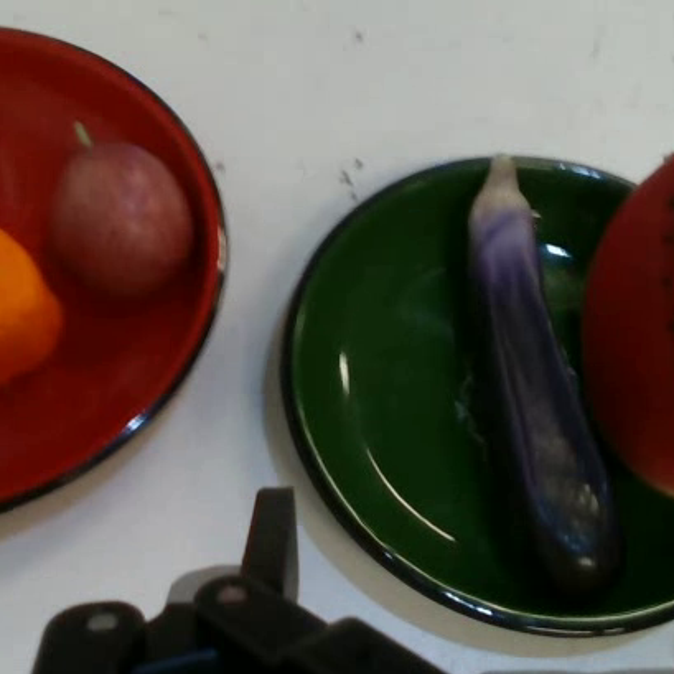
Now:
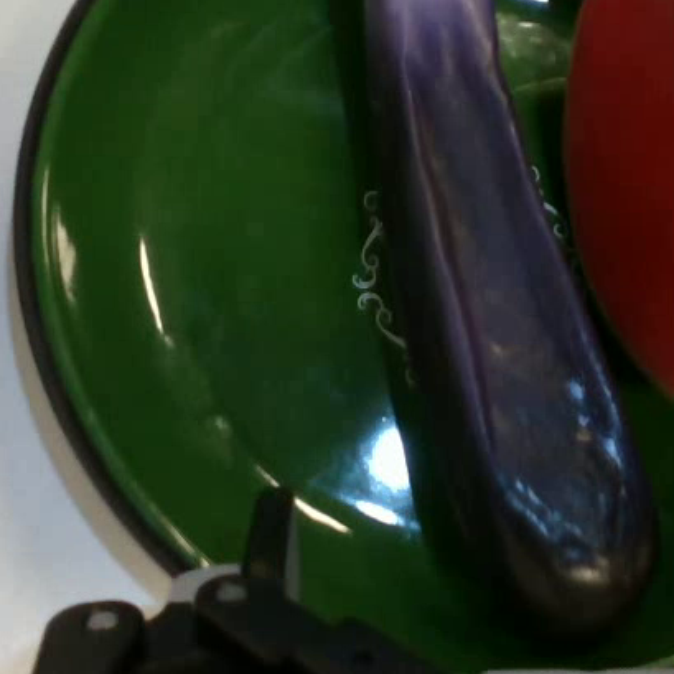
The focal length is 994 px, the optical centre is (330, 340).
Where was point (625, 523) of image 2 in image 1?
[607, 537]
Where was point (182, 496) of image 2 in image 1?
[362, 509]
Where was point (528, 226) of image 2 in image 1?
[557, 377]
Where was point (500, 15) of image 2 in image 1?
[545, 266]
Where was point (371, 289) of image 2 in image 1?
[465, 409]
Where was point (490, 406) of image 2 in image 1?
[533, 470]
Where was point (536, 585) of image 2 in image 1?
[557, 568]
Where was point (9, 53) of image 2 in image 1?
[267, 271]
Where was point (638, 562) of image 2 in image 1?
[614, 559]
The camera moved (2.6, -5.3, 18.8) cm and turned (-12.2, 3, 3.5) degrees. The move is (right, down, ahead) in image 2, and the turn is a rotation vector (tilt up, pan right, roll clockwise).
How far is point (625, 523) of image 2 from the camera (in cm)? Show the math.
Match in image 1: (607, 537)
Lens distortion: small
Corrected for the turn = (607, 537) rotated by (12.2, -3, -3.5) degrees = (552, 307)
Shift in y = 307 - 523 = -216 px
Pixels from centre = 307 - 340 = -33 px
Depth = (focal length · move down - pixels from centre · move ahead) / shift = (994 · (-5.3) - (-33) · 18.8) / (-216) = (-5268.2 - (-620.4)) / (-216) = -4647.8 / (-216) = 21.5 cm
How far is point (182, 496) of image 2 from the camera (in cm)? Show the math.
Match in image 1: (362, 509)
Lens distortion: small
Corrected for the turn = (362, 509) rotated by (12.2, -3, -3.5) degrees = (313, 295)
Shift in y = 295 - 496 = -201 px
Pixels from centre = 295 - 340 = -45 px
Depth = (focal length · move down - pixels from centre · move ahead) / shift = (994 · (-5.3) - (-45) · 18.8) / (-201) = (-5268.2 - (-846)) / (-201) = -4422.2 / (-201) = 22.0 cm
